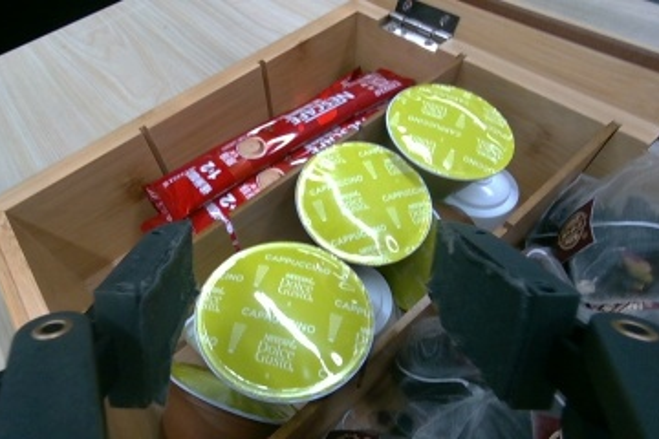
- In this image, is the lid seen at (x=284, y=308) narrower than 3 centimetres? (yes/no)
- No.
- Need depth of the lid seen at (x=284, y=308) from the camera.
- I'd say 11.7 centimetres.
